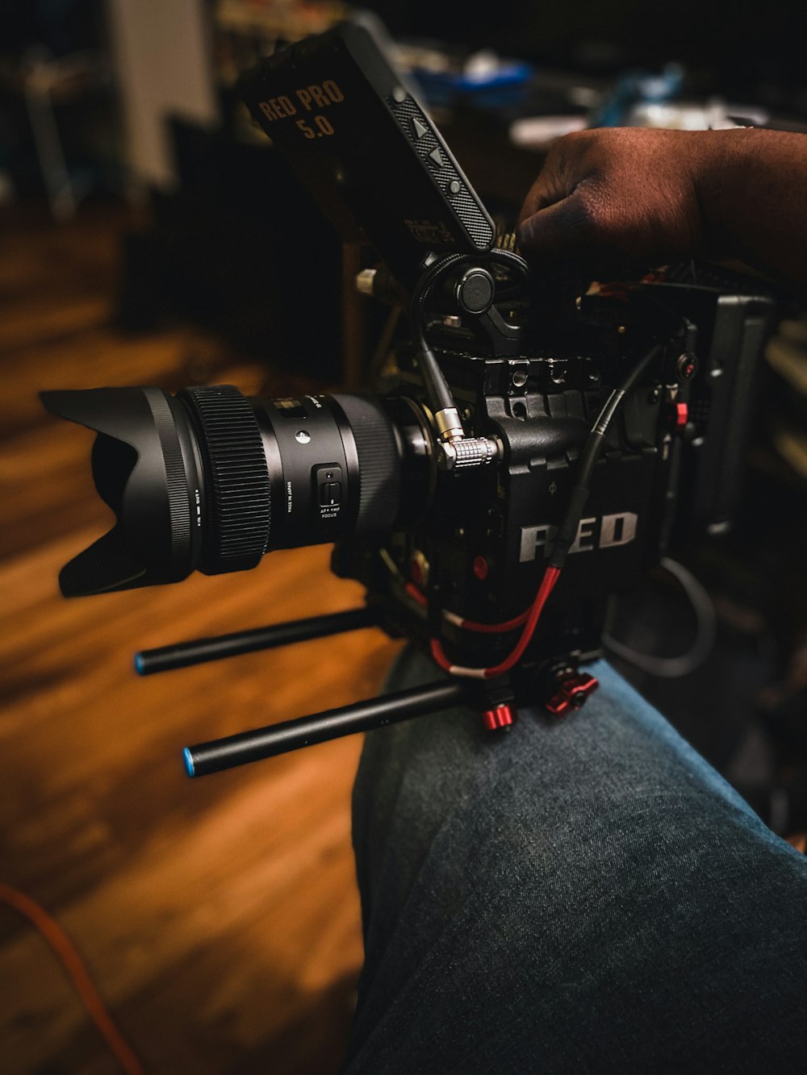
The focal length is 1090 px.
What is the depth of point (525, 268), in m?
0.486
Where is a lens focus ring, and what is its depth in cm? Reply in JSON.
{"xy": [232, 480], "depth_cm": 46.8}
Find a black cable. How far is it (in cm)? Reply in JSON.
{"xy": [592, 459], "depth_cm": 48.4}
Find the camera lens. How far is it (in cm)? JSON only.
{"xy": [232, 478], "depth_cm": 46.8}
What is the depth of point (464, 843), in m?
0.486
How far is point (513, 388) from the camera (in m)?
0.491
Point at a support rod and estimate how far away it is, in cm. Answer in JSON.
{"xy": [321, 727], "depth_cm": 47.4}
